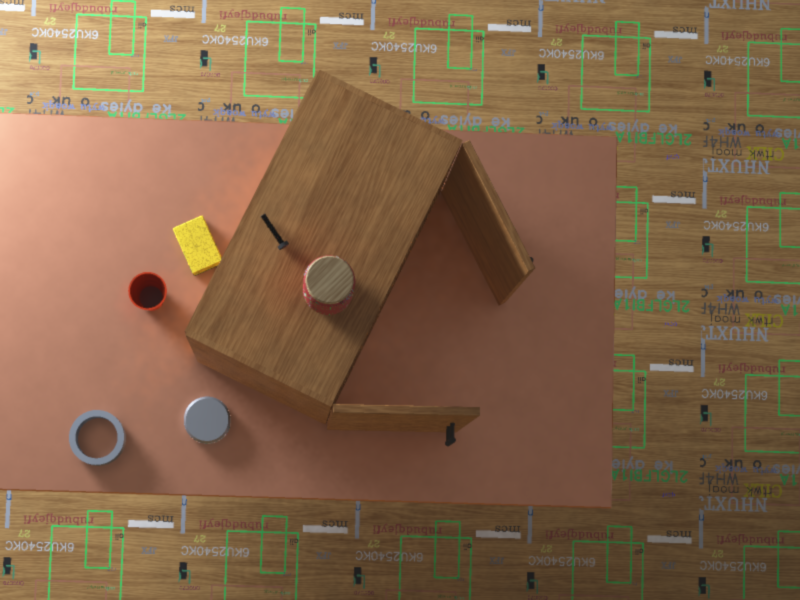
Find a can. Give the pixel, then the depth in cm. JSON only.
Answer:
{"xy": [207, 420], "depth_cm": 378.8}

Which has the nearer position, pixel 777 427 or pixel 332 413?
pixel 332 413

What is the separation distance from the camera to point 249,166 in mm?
3884

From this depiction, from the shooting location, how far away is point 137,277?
3750 millimetres

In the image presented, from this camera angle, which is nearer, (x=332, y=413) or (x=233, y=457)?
(x=332, y=413)

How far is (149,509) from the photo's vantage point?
4.428 m

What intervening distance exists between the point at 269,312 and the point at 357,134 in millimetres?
327

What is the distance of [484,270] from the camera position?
3.837 m

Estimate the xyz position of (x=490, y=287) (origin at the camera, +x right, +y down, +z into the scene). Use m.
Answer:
(0.168, -0.023, 3.864)

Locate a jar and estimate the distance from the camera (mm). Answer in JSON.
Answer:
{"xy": [328, 285], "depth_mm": 3247}

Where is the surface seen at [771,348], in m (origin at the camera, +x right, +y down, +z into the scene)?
(0.810, 0.106, 4.543)

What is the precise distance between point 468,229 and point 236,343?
607mm

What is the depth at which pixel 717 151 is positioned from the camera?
459.0 cm

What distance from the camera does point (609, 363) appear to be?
3.876 metres

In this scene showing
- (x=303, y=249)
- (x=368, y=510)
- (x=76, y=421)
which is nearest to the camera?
(x=303, y=249)

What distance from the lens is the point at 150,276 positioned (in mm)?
3769

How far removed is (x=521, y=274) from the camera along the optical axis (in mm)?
3477

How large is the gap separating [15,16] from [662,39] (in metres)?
1.422

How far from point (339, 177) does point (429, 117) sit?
1184mm
